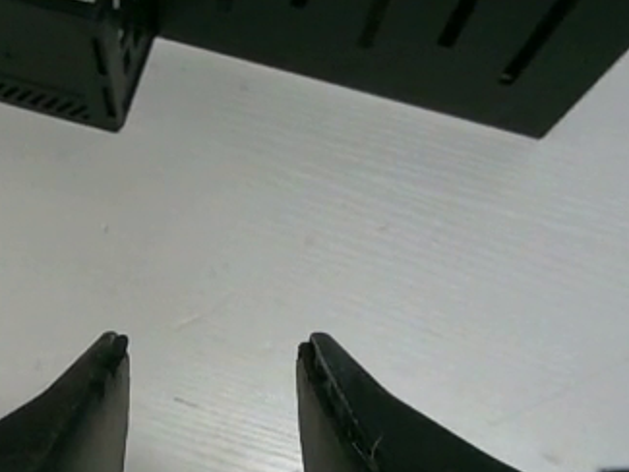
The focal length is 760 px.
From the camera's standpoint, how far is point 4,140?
329mm

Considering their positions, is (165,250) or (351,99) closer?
(165,250)

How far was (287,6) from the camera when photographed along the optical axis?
0.312 meters

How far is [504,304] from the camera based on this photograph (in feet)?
1.109

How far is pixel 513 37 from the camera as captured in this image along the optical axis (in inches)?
11.80

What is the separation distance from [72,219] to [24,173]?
0.032 metres

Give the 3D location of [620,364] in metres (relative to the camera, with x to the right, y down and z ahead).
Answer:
(0.127, 0.054, 0.337)

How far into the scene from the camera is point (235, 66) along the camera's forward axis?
1.170 ft

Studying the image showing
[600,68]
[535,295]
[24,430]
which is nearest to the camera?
[24,430]

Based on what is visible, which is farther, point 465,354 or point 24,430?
point 465,354

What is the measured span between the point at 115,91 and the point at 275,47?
7.7cm

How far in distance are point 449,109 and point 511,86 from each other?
0.113 ft

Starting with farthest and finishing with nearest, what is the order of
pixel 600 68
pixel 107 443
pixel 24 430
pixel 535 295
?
pixel 535 295, pixel 600 68, pixel 107 443, pixel 24 430

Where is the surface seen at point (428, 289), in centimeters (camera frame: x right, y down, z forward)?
(4.8, 2.3, 33.5)

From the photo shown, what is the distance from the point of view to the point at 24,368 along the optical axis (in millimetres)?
298

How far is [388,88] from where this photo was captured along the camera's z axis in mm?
352

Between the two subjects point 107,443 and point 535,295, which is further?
point 535,295

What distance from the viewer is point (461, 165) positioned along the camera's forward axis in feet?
1.171

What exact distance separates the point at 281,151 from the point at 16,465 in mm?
274

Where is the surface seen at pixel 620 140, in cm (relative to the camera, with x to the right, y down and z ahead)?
(14.1, -4.5, 37.4)

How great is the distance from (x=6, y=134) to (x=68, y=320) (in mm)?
92

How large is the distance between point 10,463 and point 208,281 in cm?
24.1

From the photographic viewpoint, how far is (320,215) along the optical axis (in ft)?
1.112
